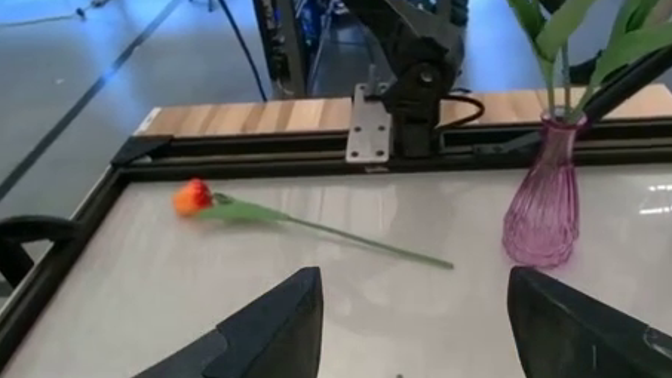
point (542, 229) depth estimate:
16.5 in.
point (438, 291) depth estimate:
16.8 in.
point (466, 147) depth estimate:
22.6 in.
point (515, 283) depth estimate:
3.9 in.
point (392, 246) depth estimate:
18.8 in.
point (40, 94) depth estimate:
112.6 in.
